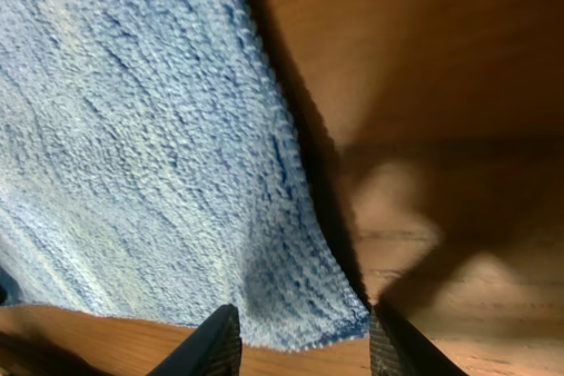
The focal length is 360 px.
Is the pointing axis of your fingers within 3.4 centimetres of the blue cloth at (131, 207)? Nope.
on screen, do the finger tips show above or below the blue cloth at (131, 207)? Below.
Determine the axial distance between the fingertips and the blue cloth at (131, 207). Roughly 37 millimetres.
